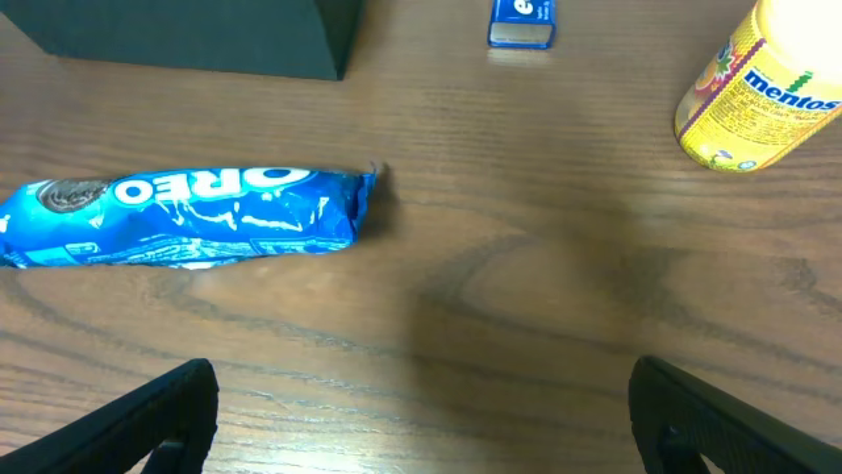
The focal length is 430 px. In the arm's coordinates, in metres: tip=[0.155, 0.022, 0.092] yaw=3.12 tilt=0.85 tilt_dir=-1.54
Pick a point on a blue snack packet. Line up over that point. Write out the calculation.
Blue snack packet: pixel (208, 217)
Going straight down, the gripper lands at: (429, 409)
Offset right in the image ≈ -0.094 m
Offset up in the image ≈ 0.073 m
Image right, in the arm's axes = (cos(yaw), sin(yaw)) = (cos(3.12), sin(3.12)) = (-1.000, 0.022)
Image up, in the arm's axes = (-sin(yaw), cos(yaw)) = (-0.022, -1.000)
Move = offset right · image right + offset up · image up = -0.094 · (-1.000, 0.022) + 0.073 · (-0.022, -1.000) = (0.092, -0.075) m
New position = tip + move = (0.155, 0.022) + (0.092, -0.075) = (0.247, -0.053) m
Length of the move = √(0.092² + (-0.075)²) = 0.119 m
Lined up before moving (within 0.02 m)? 0.119 ≥ 0.02, so no
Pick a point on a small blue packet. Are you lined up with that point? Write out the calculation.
Small blue packet: pixel (521, 28)
Going straight down, the gripper lands at: (429, 409)
Offset right in the image ≈ 0.056 m
Offset up in the image ≈ 0.208 m
Image right, in the arm's axes = (cos(yaw), sin(yaw)) = (cos(3.12), sin(3.12)) = (-1.000, 0.022)
Image up, in the arm's axes = (-sin(yaw), cos(yaw)) = (-0.022, -1.000)
Move = offset right · image right + offset up · image up = 0.056 · (-1.000, 0.022) + 0.208 · (-0.022, -1.000) = (-0.061, -0.207) m
New position = tip + move = (0.155, 0.022) + (-0.061, -0.207) = (0.094, -0.185) m
Length of the move = √((-0.061)² + (-0.207)²) = 0.216 m
Lined up (within 0.02 m)? 0.216 ≥ 0.02, so no
